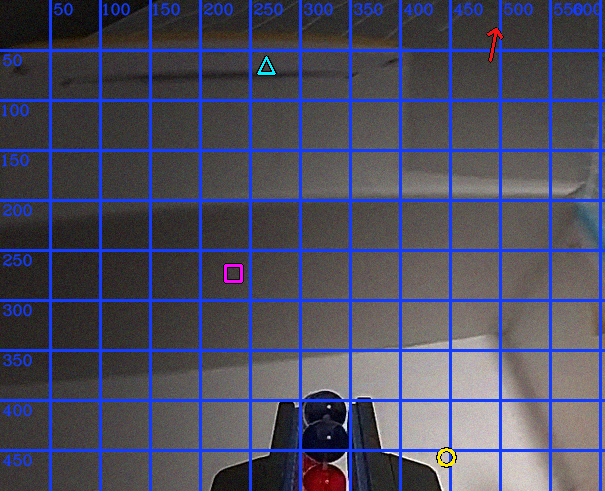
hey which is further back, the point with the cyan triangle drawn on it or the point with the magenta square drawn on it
The point with the cyan triangle drawn on it
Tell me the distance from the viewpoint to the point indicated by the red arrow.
34.0 centimetres
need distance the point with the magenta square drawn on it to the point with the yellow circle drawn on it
15.0 centimetres
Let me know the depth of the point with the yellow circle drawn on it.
28.0 centimetres
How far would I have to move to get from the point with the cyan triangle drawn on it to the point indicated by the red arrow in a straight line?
18.5 centimetres
